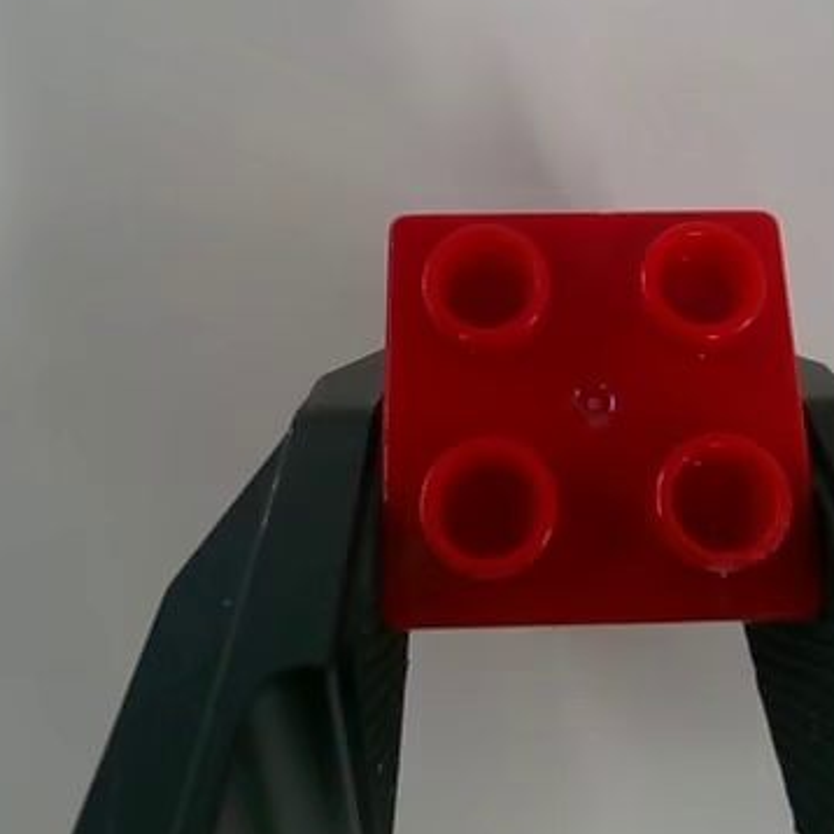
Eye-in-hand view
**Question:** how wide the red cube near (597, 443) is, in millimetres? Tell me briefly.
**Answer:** Maybe 33 millimeters.

